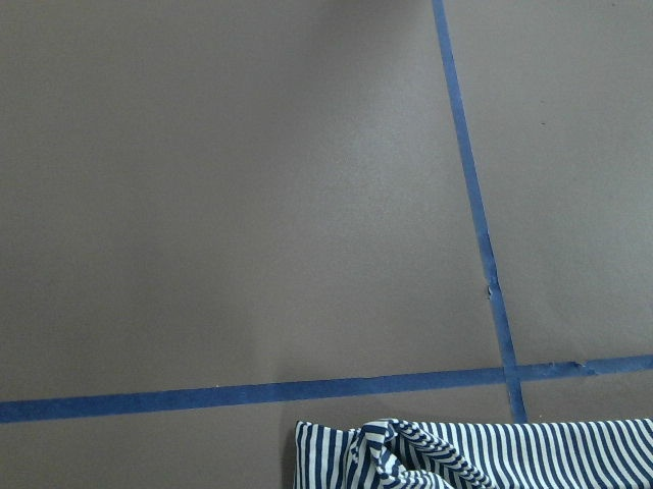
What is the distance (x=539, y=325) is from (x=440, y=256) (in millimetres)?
80

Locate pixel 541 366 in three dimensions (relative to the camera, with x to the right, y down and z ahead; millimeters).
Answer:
(137, 76, 304)

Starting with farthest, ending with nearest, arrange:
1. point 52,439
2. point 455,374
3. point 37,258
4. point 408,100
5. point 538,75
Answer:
point 538,75
point 408,100
point 455,374
point 37,258
point 52,439

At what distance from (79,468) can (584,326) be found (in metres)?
0.31

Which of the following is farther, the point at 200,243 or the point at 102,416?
the point at 200,243

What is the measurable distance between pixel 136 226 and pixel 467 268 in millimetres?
209

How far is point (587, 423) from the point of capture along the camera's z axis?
11.50 inches

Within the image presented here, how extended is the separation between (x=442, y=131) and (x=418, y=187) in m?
0.05

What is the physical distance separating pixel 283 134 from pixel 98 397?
189 mm

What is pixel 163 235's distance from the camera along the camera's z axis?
0.28m

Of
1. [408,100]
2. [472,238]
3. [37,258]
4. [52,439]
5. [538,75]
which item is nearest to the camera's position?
[52,439]

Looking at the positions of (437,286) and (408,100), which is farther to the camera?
(408,100)

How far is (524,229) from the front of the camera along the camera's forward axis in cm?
33.4

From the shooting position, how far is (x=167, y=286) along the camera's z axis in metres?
0.27

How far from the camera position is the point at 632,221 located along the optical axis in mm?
361

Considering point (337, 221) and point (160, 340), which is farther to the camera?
point (337, 221)

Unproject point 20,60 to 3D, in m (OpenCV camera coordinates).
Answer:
(-0.187, -0.114, 0.288)

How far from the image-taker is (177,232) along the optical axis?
277mm

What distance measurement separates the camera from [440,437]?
0.27 metres

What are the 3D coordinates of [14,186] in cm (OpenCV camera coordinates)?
(-17.5, -3.4, 26.5)

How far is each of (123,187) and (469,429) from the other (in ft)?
0.81

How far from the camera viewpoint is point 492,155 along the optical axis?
13.73 inches

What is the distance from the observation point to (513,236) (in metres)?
0.33
